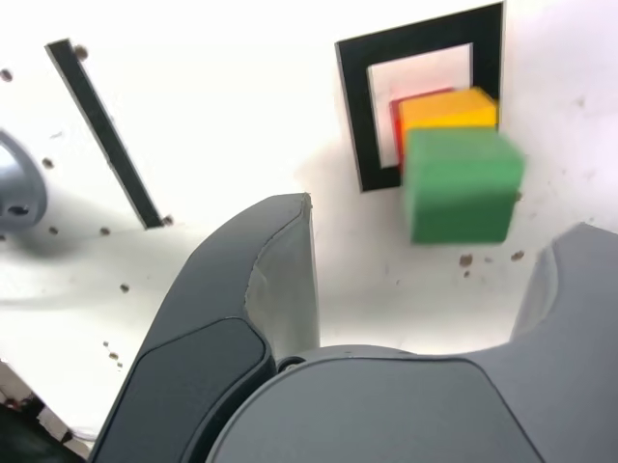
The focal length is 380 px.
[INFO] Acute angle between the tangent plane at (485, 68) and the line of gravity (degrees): 90
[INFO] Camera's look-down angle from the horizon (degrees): 56
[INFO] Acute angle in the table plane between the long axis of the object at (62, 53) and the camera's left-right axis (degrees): 76
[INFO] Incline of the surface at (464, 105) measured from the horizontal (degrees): 89
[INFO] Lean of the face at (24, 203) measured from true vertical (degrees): 59
